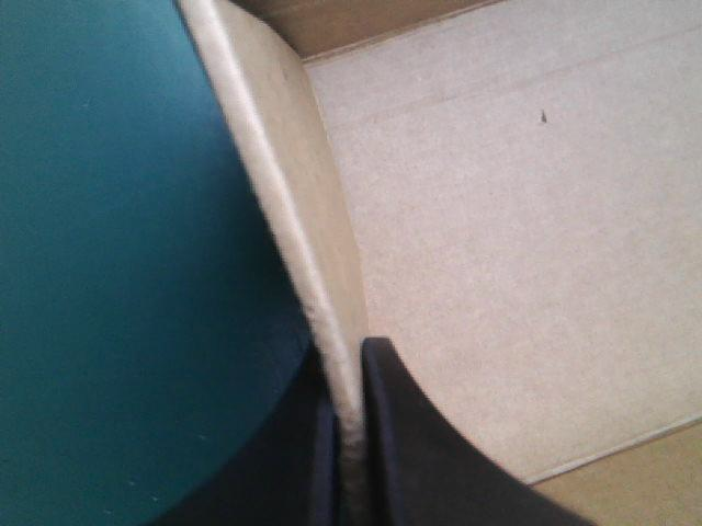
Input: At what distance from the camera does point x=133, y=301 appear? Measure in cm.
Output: Around 17.6 centimetres
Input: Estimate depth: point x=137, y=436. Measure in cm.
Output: Around 18.5 centimetres
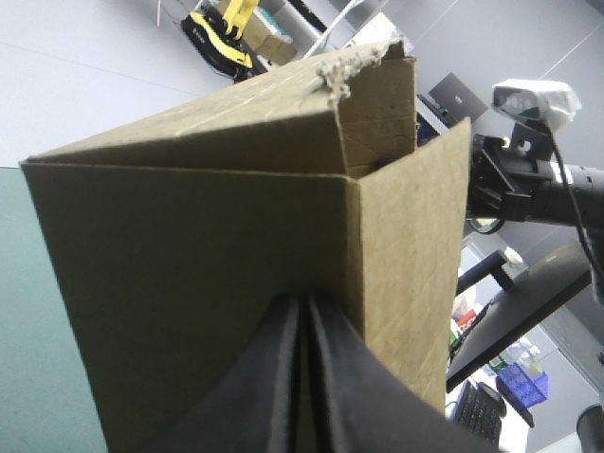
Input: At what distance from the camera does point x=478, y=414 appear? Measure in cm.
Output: Around 116.6 centimetres
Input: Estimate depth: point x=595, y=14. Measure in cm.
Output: Around 353.4 centimetres
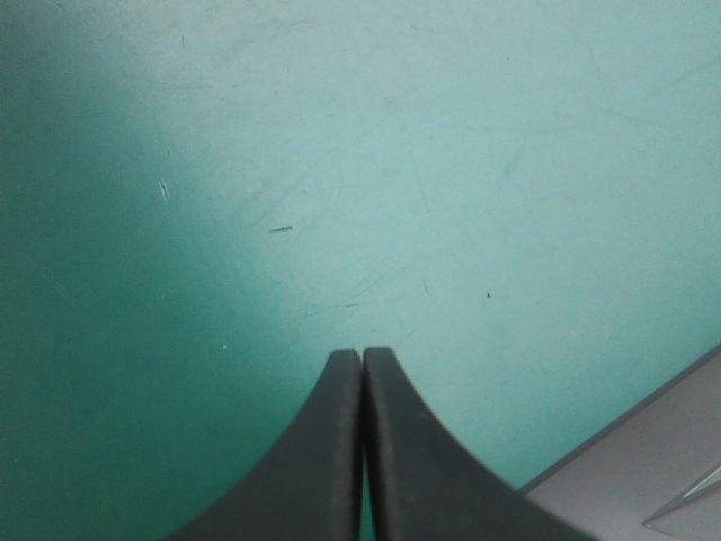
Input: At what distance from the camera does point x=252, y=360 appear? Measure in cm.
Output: Around 20.7 centimetres
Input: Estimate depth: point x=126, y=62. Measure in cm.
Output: Around 24.1 centimetres
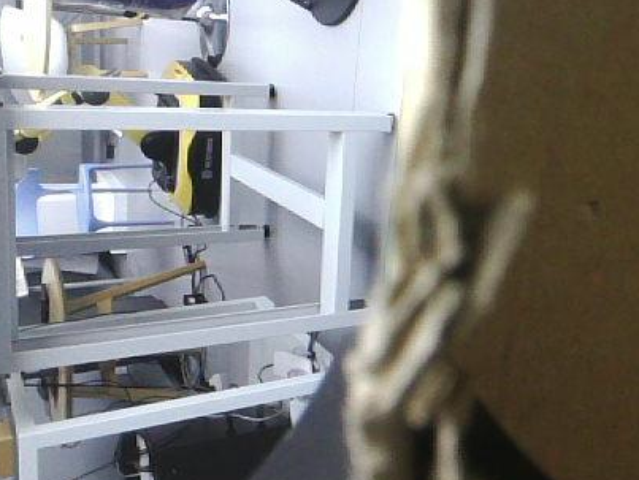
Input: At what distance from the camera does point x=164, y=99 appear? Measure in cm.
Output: Around 347.5 centimetres
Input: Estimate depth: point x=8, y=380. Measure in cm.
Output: Around 204.8 centimetres
